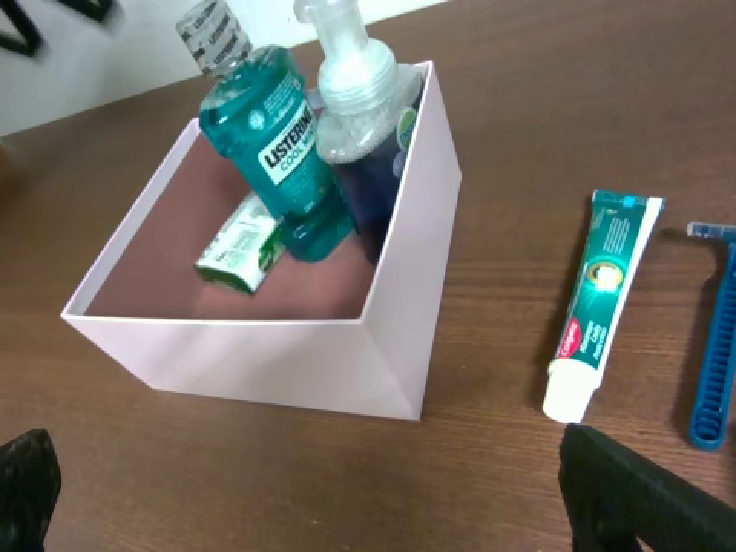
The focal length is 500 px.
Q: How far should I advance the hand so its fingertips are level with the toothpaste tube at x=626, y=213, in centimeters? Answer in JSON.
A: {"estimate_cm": 19.0}
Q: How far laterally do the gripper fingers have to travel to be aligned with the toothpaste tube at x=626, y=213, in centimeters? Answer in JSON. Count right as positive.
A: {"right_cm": 18.0}
